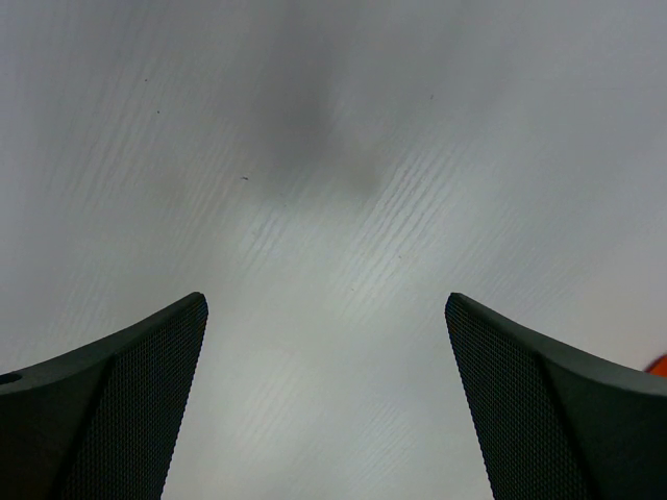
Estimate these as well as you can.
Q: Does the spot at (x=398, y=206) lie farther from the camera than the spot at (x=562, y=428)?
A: yes
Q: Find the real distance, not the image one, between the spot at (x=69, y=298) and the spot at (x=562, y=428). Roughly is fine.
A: 0.20 m
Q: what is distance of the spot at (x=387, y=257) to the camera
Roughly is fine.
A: 0.20 m
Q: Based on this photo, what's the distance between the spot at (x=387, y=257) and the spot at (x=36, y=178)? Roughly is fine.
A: 0.15 m
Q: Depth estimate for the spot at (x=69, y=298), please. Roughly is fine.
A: 0.19 m
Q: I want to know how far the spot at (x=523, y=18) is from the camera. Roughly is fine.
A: 0.15 m
